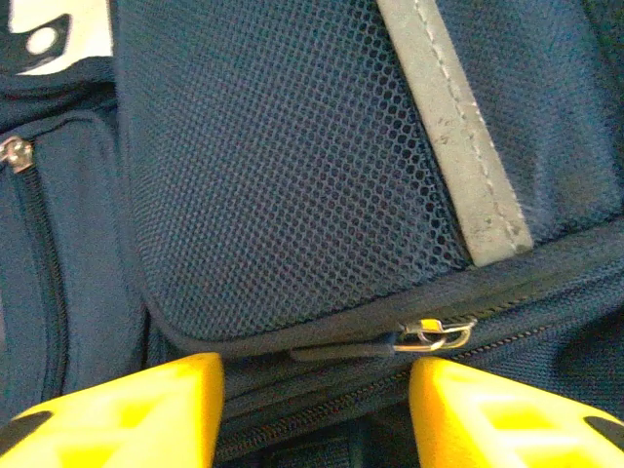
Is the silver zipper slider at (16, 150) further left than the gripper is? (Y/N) Y
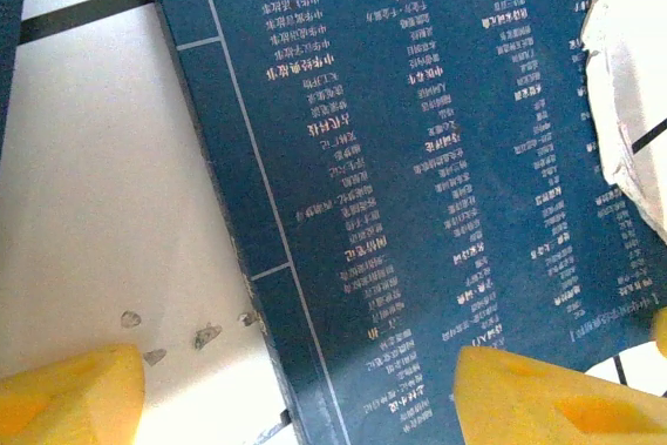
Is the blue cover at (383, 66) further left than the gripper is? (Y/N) N
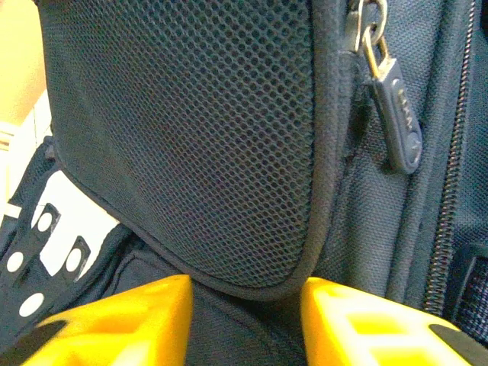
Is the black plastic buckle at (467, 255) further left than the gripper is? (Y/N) N
